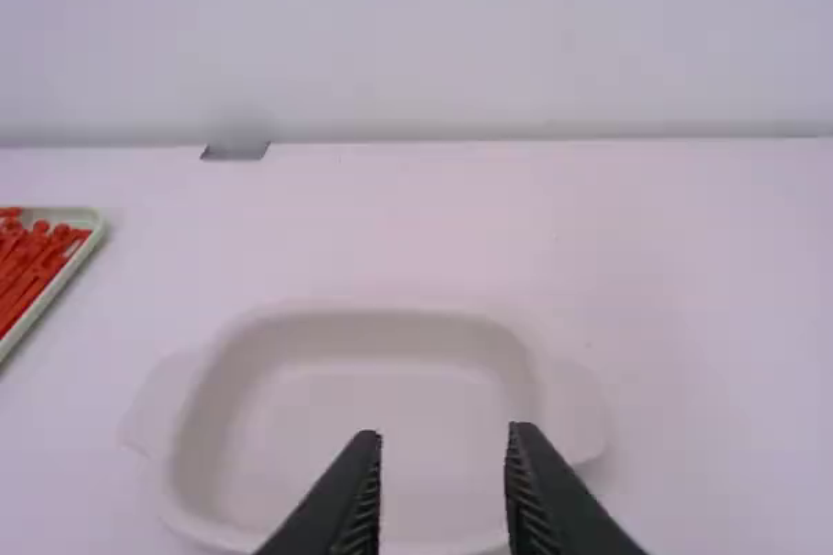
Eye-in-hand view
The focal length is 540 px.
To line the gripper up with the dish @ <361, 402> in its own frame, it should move 5.0 cm left and 14.4 cm down.
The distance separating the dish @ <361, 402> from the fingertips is 23.6 cm.
